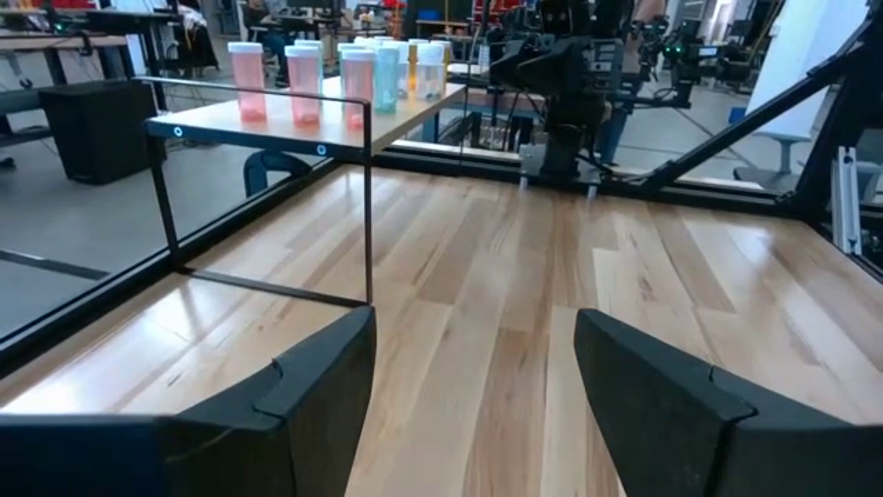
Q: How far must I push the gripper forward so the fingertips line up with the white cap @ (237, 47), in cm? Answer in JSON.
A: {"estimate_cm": 29.7}
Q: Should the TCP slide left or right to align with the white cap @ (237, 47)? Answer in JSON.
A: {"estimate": "left"}
